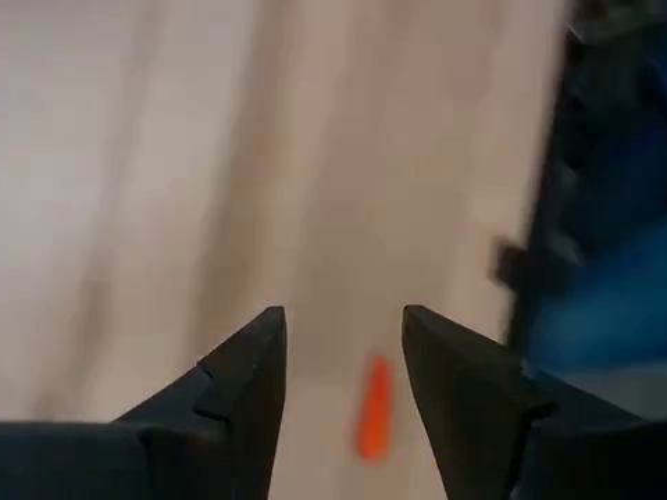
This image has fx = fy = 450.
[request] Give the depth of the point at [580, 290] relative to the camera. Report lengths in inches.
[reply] 11.7 inches
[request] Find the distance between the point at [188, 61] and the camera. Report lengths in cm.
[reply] 20.2 centimetres
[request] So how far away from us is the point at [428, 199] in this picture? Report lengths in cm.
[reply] 25.4 centimetres
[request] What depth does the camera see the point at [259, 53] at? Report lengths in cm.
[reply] 21.4 centimetres
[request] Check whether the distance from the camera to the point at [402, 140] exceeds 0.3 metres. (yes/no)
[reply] no
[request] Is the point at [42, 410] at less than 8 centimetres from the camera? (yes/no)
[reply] no
